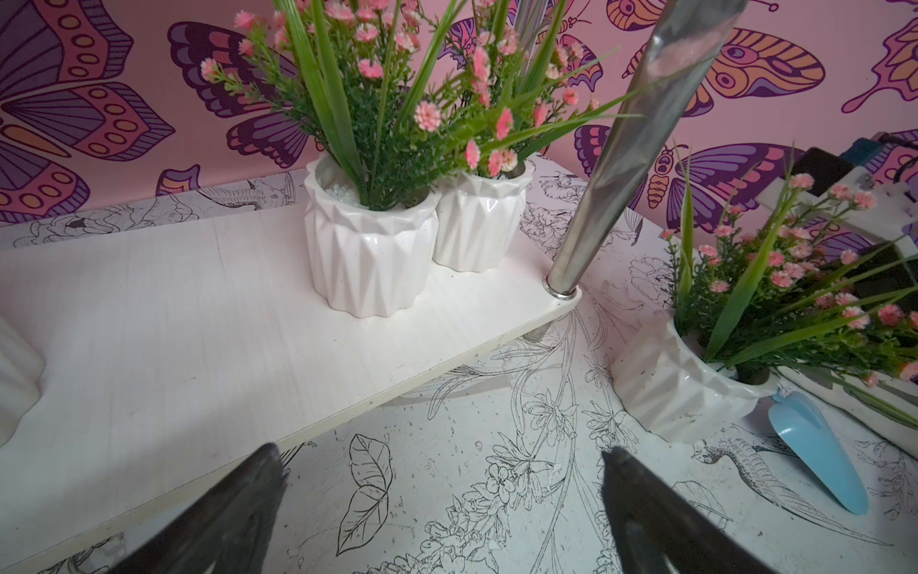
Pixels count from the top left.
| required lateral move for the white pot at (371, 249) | Left. |
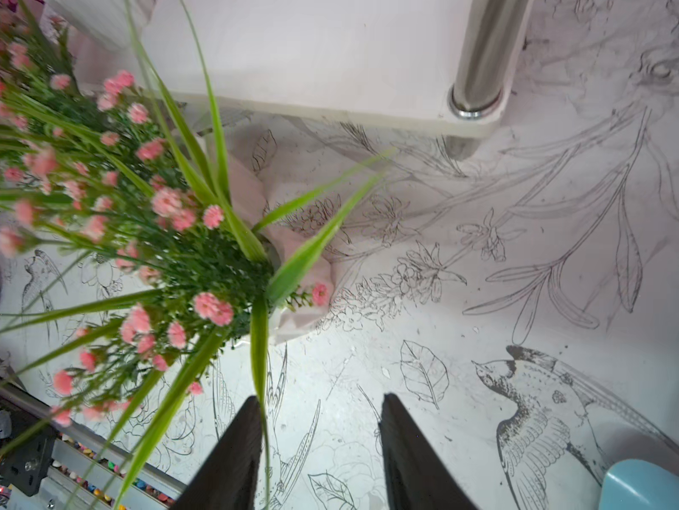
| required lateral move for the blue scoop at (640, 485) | Right. |
